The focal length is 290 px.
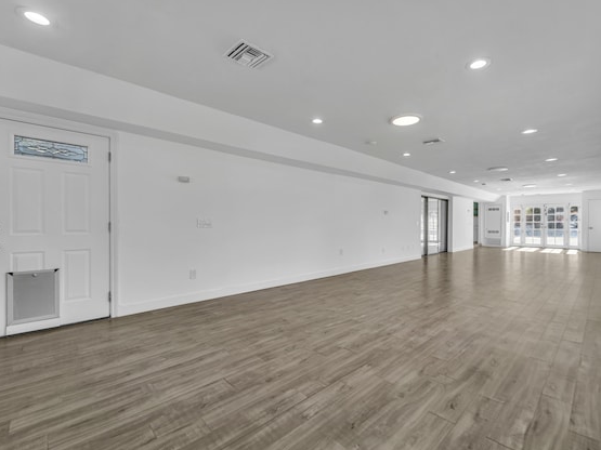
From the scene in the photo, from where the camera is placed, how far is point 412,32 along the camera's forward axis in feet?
7.28

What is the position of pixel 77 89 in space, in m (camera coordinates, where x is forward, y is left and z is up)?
(3.09, 2.25, 1.38)

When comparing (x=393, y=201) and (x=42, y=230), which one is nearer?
(x=42, y=230)

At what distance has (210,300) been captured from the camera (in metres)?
4.45

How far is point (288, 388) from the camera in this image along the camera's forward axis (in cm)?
209

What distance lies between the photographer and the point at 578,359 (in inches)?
93.8

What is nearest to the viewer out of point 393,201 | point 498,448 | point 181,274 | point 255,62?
point 498,448

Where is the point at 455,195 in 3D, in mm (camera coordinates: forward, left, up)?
(10419, -5804, 1109)

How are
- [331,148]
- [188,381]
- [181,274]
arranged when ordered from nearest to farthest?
[188,381]
[181,274]
[331,148]

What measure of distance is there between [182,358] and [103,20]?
2.80 metres

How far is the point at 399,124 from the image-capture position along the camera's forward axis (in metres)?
4.24

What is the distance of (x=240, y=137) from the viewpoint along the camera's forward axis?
4.28 m

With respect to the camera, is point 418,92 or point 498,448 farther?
point 418,92

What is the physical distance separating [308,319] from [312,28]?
299 cm

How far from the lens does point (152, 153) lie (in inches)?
157

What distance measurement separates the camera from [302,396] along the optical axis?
1993mm

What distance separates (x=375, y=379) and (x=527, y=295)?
3.92 metres

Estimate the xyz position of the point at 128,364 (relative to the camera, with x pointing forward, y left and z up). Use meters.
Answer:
(2.54, 1.45, -1.18)

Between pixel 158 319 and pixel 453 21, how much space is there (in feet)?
13.7

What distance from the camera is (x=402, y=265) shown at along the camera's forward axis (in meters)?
7.83

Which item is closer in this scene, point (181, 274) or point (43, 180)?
point (43, 180)

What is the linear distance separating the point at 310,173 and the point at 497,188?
9265 millimetres

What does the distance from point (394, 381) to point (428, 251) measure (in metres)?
8.86
